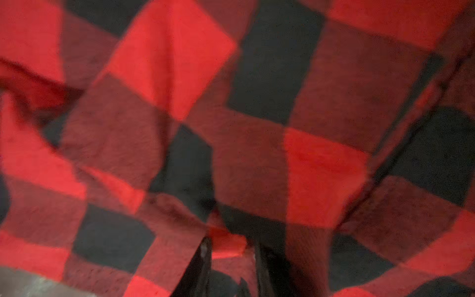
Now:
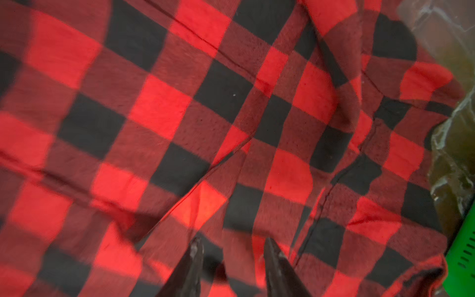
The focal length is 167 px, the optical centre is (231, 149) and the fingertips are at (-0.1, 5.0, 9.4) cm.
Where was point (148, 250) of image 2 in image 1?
[74, 147]
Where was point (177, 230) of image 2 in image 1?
[132, 110]
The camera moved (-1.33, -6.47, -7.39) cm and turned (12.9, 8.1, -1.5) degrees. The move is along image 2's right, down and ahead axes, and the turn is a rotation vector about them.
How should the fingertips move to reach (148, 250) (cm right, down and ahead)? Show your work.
In image 1: (74, 147)
Lens distortion: small
Corrected for the turn = (74, 147) rotated by (-12.9, -8.1, 1.5) degrees = (17, 183)
Parallax in x = 17 - 148 = -131 px
Pixels from centre = 17 - 231 = -214 px
Depth = (focal length * move right - pixels from centre * move ahead) / parallax = (167 * (-1.33) - (-214) * (-7.39)) / (-131) = (-222.11 - 1581.46) / (-131) = -1803.57 / (-131) = 13.8 cm
Right of the camera ≈ -6.8 cm
Down from the camera ≈ 7.9 cm
Offset = (right, down, depth) - fingertips = (-6.8, 7.9, 13.8) - (-0.1, 5.0, 9.4) = (-6.7, 2.9, 4.4) cm
Would closing now pinch that exact spot? no
